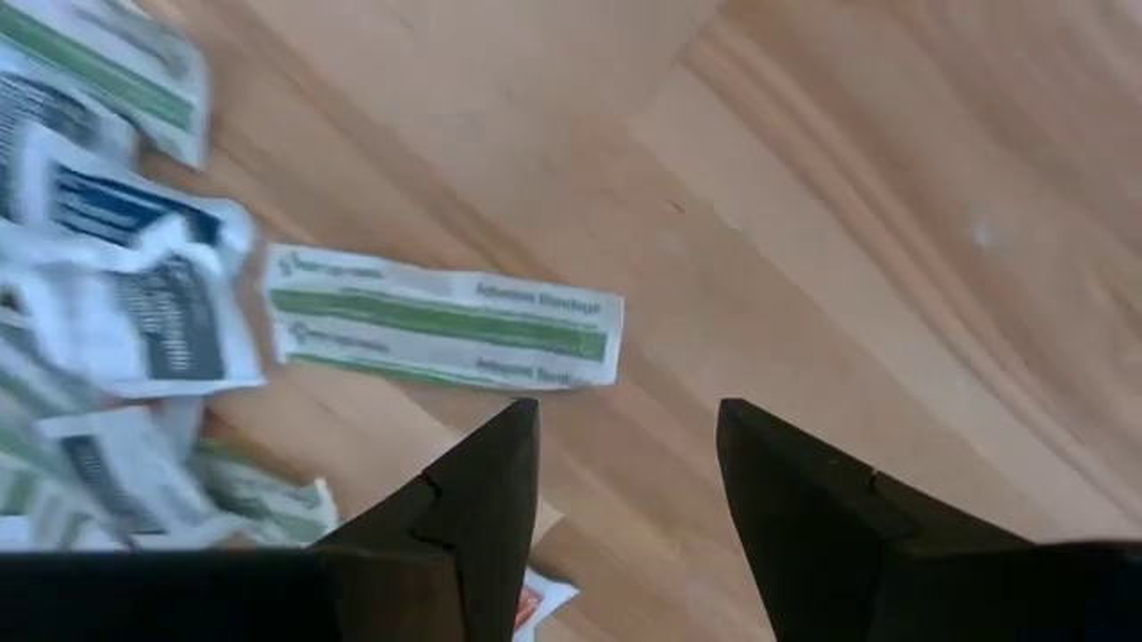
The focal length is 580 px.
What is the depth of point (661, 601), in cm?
16.9
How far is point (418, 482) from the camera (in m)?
0.073
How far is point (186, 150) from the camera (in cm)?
13.4
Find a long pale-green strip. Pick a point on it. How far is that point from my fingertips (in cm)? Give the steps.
Where the fingertips would meet: at (637, 419), depth ≈ 10.9 cm
Long pale-green strip: at (446, 339), depth ≈ 14.4 cm
Ahead = object depth - fingertip depth = 14.4 - 10.9 = 3.5 cm
Right of the fingertips ≈ -4.4 cm
Down from the fingertips ≈ -1.4 cm
Total distance = √(ahead² + right² + down²) = √(3.5² + (-4.4)² + (-1.4)²) = 5.8 cm
